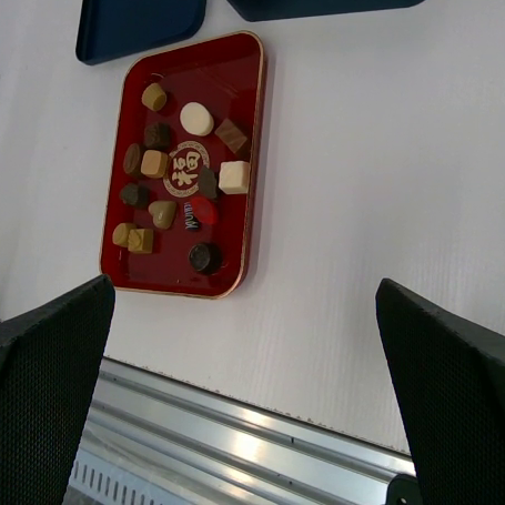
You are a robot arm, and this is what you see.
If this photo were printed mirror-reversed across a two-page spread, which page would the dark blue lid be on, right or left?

right

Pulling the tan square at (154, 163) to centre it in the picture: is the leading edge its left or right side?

right

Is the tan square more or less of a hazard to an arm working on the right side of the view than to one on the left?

less

